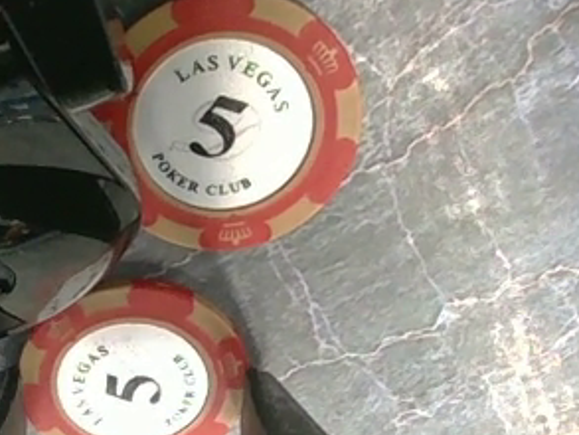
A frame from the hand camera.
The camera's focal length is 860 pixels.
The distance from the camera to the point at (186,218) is 13 centimeters.
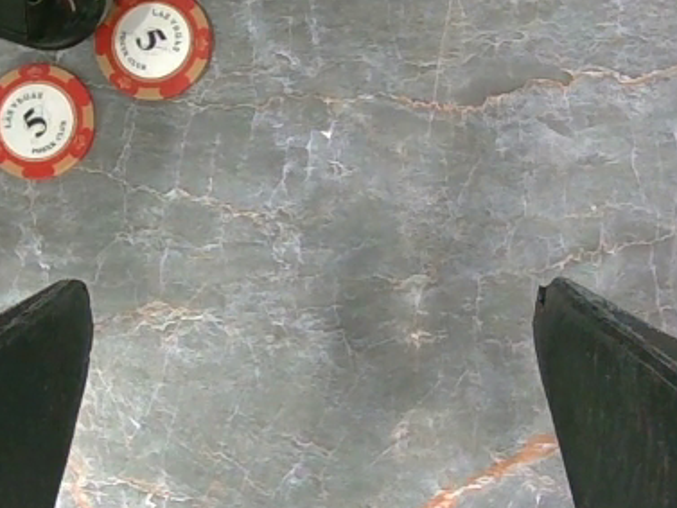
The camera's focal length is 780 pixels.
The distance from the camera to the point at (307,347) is 26 centimeters.
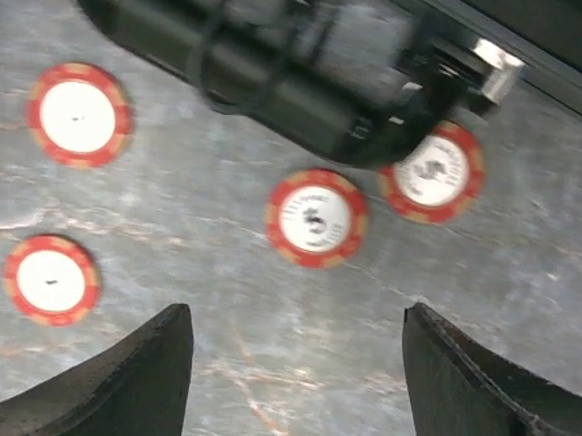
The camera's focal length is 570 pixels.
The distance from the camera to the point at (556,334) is 23 centimeters.
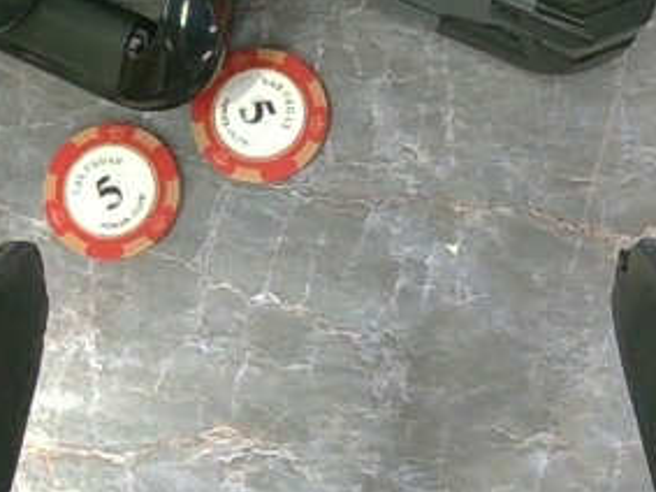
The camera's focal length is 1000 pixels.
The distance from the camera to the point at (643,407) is 14 centimeters.
